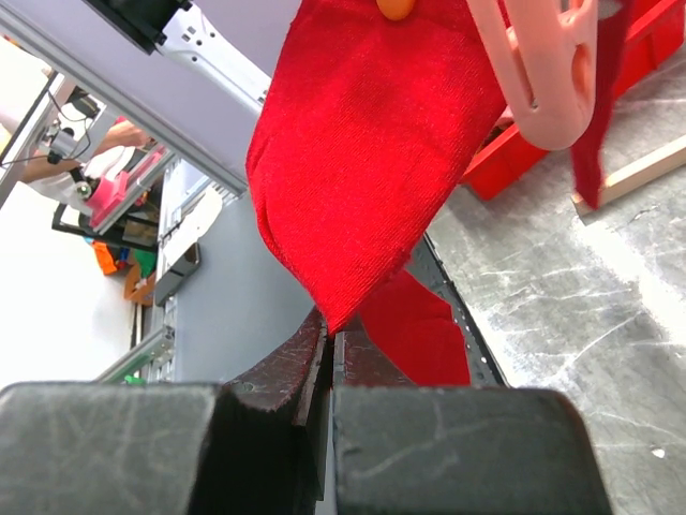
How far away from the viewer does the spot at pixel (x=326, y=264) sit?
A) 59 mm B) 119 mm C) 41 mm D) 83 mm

B) 119 mm

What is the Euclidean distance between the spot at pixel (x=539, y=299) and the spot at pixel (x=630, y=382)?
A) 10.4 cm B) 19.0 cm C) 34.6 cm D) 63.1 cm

A) 10.4 cm

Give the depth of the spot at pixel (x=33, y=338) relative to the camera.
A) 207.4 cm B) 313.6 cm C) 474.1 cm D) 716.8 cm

A) 207.4 cm

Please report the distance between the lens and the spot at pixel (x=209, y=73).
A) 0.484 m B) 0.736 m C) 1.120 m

A) 0.484 m

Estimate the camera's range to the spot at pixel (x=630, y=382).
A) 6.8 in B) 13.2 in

B) 13.2 in

